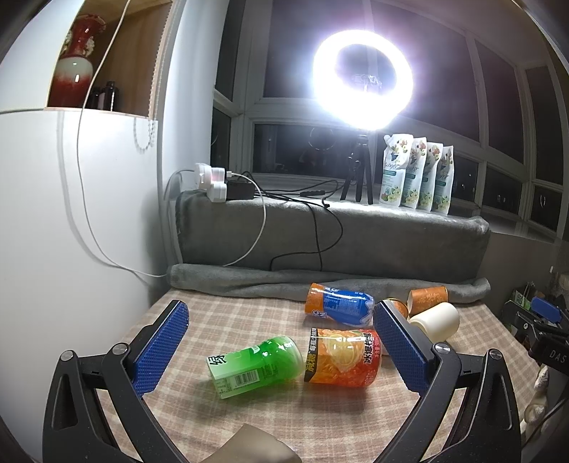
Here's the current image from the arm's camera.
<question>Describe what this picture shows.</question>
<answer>A gripper with blue-padded fingers is held over a checked cloth where green, orange and blue containers and a few other rounded objects lie on their sides, with a bright light, four upright pouches and dark windows behind.</answer>
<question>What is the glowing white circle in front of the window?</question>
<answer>A ring light</answer>
<question>Depth to the toppled green bottle at [255, 365], please. Use inches. Roughly is fine. Write numbers in words.</question>
<answer>nine inches</answer>
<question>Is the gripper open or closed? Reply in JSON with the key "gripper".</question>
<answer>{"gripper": "open"}</answer>
